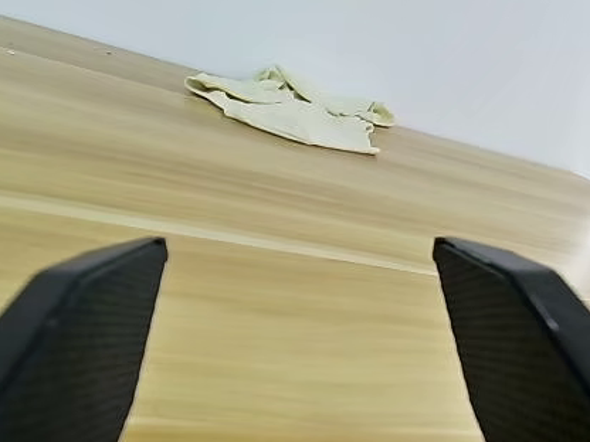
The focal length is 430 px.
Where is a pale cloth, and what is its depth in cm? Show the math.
Position in the image: (278, 104)
Edges: (200, 73), (369, 133)
Apparent size = √((369 − 200)² + (133 − 73)²) = 179 px
Real size ≈ 24.3 cm
Distance from the camera = focal length × real size ÷ apparent size = 430 × 24.3 ÷ 179 = 58.4 cm
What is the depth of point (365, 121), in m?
0.638
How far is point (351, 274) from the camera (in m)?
0.272
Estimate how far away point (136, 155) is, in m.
0.336
